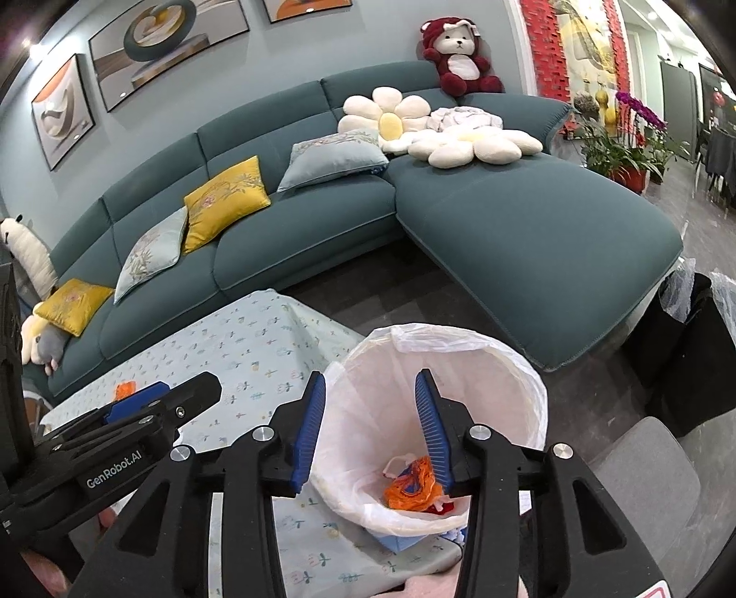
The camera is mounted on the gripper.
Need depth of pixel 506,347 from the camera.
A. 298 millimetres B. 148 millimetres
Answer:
A.
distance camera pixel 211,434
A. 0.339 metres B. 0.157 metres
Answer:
A.
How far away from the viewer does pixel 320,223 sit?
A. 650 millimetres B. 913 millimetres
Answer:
B.
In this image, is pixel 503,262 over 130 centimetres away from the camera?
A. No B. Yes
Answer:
A.
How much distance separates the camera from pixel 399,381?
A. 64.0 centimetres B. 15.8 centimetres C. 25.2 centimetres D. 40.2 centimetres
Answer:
D.
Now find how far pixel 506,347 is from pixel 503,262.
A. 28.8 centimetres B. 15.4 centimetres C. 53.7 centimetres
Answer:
A.
